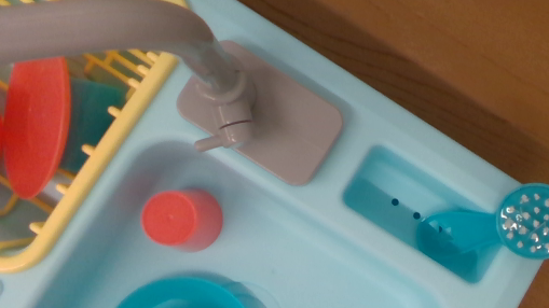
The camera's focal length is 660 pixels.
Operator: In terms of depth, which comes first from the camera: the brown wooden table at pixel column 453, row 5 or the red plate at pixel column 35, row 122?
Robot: red plate
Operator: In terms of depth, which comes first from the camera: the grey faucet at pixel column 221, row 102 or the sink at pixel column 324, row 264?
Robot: grey faucet
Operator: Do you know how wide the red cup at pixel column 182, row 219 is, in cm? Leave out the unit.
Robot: 3
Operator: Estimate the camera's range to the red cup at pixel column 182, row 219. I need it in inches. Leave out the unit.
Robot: 15
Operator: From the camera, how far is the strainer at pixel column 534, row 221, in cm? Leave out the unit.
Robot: 35
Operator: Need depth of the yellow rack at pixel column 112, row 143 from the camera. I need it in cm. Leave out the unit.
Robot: 36
